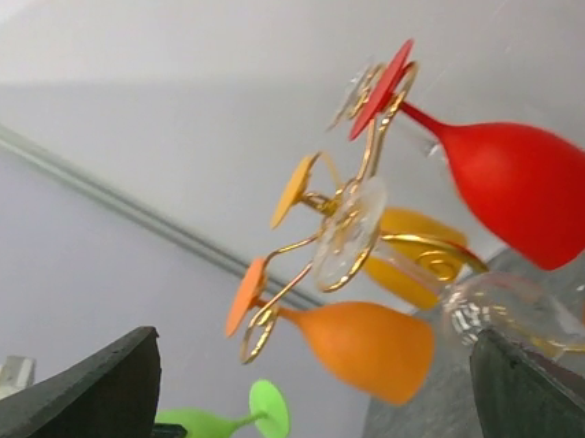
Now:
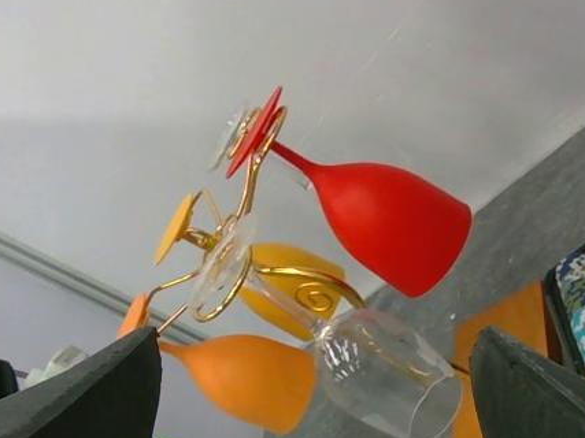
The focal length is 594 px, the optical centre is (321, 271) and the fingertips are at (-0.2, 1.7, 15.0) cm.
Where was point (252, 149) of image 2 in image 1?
[379, 109]
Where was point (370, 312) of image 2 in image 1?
[501, 276]
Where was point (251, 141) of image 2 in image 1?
[378, 101]
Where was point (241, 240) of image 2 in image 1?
[368, 206]
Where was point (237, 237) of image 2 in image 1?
[361, 202]
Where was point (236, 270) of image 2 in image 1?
[362, 237]
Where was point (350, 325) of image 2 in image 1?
[480, 291]
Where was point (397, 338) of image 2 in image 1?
[534, 306]
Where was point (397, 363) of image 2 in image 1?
[532, 334]
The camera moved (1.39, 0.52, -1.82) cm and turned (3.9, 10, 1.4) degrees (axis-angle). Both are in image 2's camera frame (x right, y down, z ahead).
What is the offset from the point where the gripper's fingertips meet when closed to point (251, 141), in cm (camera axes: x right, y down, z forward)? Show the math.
Match in image 1: (378, 101)
Lens distortion: small
Without the rotation = (378, 101) rotated by (-3.9, -10, -1.4) degrees = (270, 144)
Shift in x = 270 - 251 = 19 px
Pixels from centre = 270 - 321 = -51 px
Depth = (focal length * move right - pixels from centre * move ahead) / shift = (594 * 1.39 - (-51) * (-1.82)) / 19 = (825.66 - 92.82) / 19 = 732.84 / 19 = 38.6 cm
Right of the camera = (x - centre x) * depth / focal length = (251 - 321) * 38.6 / 594 = -4.5 cm
Down from the camera = (y - centre y) * depth / focal length = (141 - 271) * 38.6 / 594 = -8.4 cm
Offset = (right, down, depth) - fingertips = (-4.5, -8.4, 38.6) - (-0.2, 1.7, 15.0) = (-4.3, -10.1, 23.6) cm
Between the fingers? no
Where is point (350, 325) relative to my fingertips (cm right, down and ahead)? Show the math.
Match in image 1: (480, 291)
Lens distortion: small
Without the rotation = (480, 291) rotated by (-3.9, -10, -1.4) degrees = (374, 328)
Shift in x = 374 - 350 = 24 px
Pixels from centre = 374 - 321 = 53 px
Depth = (focal length * move right - pixels from centre * move ahead) / shift = (594 * 1.39 - 53 * (-1.82)) / 24 = (825.66 - (-96.46)) / 24 = 922.12 / 24 = 38.4 cm
Right of the camera = (x - centre x) * depth / focal length = (350 - 321) * 38.4 / 594 = 1.9 cm
Down from the camera = (y - centre y) * depth / focal length = (325 - 271) * 38.4 / 594 = 3.5 cm
Offset = (right, down, depth) - fingertips = (1.9, 3.5, 38.4) - (-0.2, 1.7, 15.0) = (2.1, 1.8, 23.4) cm
Between the fingers? no
